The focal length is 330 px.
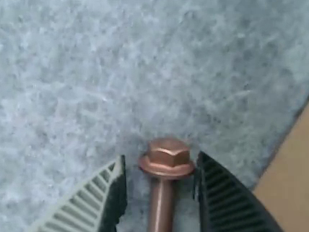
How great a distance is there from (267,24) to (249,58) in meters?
0.01

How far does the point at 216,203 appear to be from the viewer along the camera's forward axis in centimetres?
9.8

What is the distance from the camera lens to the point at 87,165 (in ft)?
0.38

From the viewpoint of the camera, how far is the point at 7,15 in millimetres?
98

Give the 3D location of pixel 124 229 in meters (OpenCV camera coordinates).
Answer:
(-0.012, 0.044, 0.126)

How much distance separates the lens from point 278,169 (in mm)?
127

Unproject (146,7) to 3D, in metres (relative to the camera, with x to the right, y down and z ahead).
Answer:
(-0.003, -0.035, 0.108)

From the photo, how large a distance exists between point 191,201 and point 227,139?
28 millimetres

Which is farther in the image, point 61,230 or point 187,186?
point 187,186

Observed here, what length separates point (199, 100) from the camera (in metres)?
0.12

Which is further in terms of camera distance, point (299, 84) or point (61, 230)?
point (299, 84)

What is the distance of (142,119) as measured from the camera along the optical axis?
0.12m

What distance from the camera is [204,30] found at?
0.12 m

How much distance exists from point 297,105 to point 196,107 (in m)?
0.04

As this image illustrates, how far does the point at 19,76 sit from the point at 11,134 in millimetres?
19

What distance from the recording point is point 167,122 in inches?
4.68
